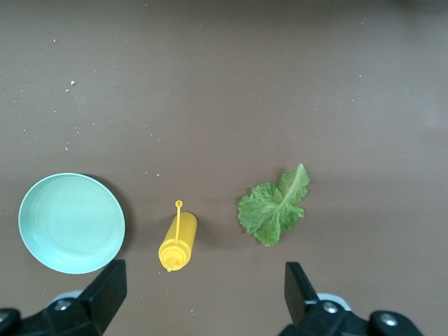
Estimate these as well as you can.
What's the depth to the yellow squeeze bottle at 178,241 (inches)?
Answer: 15.8 in
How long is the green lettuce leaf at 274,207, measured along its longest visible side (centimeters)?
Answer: 16.4 cm
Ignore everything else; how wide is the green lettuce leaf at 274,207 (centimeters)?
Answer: 10.7 cm
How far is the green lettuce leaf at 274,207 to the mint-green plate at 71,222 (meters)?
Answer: 0.395 m
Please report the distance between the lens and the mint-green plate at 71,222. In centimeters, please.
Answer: 52.6 cm
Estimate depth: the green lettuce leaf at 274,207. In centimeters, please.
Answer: 51.9 cm
